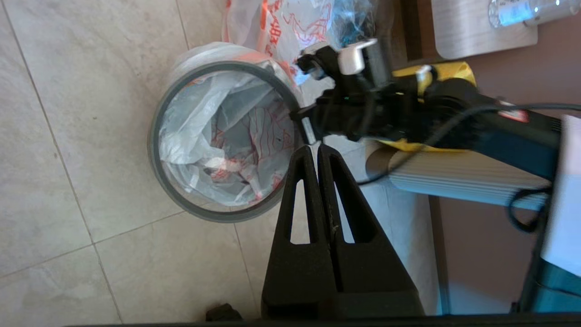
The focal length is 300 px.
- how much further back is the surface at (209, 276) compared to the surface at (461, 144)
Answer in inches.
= 17
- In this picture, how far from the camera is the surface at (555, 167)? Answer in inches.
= 11
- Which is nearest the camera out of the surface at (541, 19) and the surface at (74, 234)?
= surface at (74, 234)
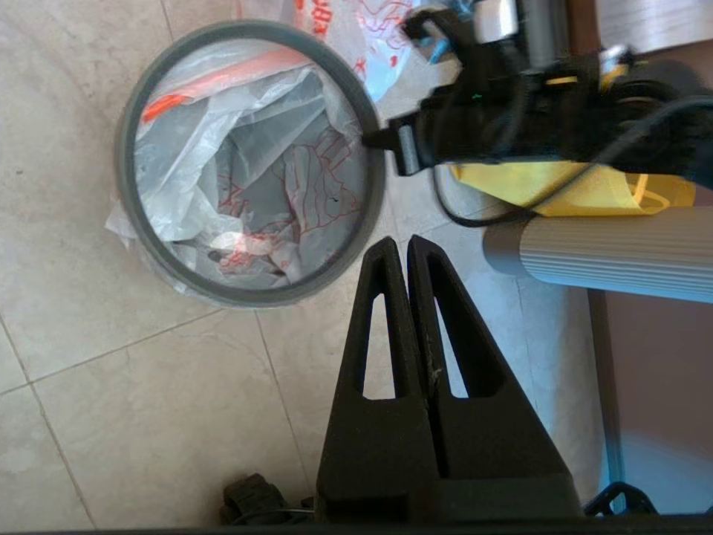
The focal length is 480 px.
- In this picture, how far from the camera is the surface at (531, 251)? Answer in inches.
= 36
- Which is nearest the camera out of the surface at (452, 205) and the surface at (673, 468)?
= surface at (452, 205)
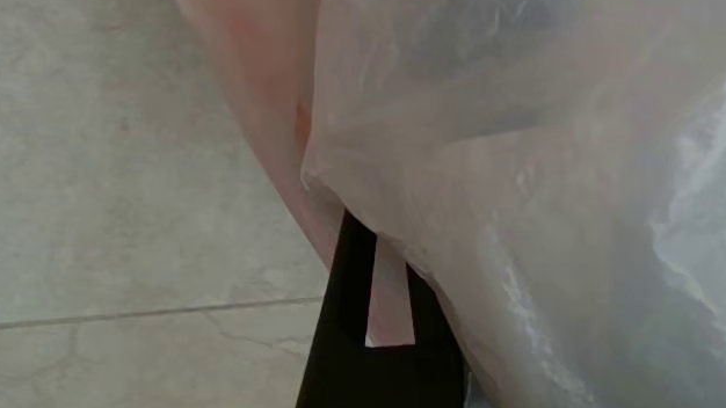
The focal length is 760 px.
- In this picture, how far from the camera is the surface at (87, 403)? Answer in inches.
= 15
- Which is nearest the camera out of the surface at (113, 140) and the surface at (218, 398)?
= surface at (113, 140)
